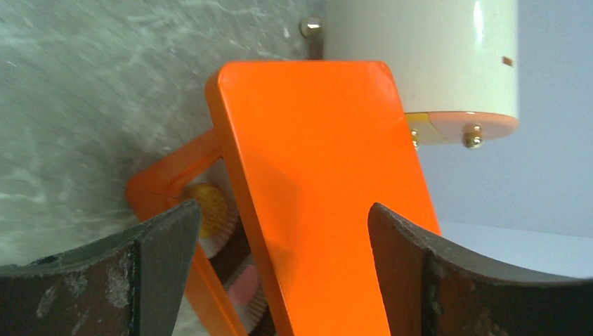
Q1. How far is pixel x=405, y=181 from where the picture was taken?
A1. About 9.9 inches.

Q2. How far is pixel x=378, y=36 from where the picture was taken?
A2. About 12.8 inches.

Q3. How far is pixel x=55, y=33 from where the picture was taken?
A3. About 7.4 inches.

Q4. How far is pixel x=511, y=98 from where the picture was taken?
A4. About 12.1 inches.

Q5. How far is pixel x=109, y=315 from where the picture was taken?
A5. About 3.0 inches.

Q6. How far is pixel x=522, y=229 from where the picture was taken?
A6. About 35.5 inches.

